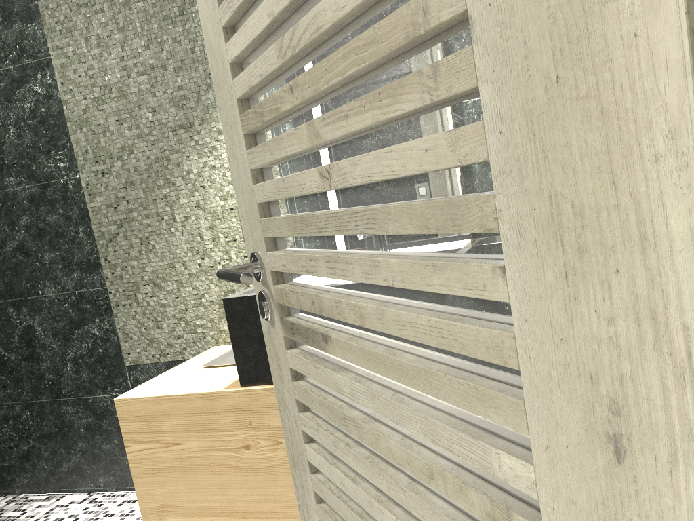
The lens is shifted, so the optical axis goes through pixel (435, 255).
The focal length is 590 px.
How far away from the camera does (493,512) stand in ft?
2.11

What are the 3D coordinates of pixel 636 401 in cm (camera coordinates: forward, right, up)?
(44, 15, -11)

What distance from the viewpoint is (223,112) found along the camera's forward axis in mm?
1198

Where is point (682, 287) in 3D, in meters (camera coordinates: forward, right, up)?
(0.39, 0.16, -0.02)

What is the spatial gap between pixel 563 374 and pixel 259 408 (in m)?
1.78

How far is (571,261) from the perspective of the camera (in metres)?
0.47

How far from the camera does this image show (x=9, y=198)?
9.72 ft

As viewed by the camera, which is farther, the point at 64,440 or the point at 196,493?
the point at 64,440

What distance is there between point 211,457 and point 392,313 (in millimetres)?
1718

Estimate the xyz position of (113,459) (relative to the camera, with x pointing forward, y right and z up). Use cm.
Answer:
(308, -168, -106)

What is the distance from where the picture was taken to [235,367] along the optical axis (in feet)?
7.81

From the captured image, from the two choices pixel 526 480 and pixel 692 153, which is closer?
pixel 692 153

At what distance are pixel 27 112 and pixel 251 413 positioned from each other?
6.47 feet

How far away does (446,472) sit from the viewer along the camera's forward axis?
0.72m

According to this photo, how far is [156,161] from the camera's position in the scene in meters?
2.73

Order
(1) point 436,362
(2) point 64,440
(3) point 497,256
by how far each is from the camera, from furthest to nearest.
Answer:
(2) point 64,440 > (1) point 436,362 > (3) point 497,256

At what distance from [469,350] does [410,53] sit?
1.06 ft

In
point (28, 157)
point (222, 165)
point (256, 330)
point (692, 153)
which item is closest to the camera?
point (692, 153)

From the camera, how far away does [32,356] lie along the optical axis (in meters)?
3.09

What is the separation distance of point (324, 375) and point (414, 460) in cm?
29

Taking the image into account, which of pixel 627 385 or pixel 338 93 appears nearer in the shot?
pixel 627 385

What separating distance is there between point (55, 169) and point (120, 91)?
544mm

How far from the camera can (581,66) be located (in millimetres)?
422
